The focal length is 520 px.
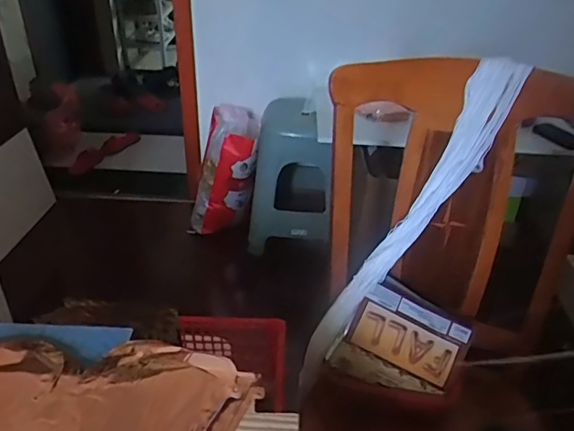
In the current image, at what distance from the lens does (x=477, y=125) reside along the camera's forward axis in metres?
0.929

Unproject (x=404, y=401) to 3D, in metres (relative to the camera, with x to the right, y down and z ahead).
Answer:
(0.202, 0.321, 0.900)

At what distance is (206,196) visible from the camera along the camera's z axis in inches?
84.64

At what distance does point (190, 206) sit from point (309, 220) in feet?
2.150

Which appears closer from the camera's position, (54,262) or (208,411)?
(208,411)

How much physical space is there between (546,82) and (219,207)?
1.464m

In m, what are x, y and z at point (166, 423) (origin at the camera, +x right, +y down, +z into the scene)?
(-0.113, 0.195, 0.489)

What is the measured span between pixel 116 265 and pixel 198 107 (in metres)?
0.818

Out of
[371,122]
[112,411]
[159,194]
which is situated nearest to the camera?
[112,411]

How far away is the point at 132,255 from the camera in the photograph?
2.388 meters

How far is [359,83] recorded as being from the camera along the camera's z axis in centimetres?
90.9

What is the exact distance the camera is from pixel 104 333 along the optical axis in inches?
24.20

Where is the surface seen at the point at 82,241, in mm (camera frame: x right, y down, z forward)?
(-904, 117, 2308)

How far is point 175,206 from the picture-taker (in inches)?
95.27

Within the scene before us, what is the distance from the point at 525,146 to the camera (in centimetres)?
205.9

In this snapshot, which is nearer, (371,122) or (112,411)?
(112,411)

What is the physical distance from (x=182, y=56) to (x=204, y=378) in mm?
1754

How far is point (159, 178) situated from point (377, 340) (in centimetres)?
202.4

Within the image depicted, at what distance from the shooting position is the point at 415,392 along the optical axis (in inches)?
35.47

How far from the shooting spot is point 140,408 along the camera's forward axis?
50.2 cm

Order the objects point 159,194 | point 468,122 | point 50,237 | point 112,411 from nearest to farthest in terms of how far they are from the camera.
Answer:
point 112,411
point 468,122
point 50,237
point 159,194

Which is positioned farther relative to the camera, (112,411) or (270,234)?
(270,234)

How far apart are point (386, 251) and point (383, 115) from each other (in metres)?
1.261
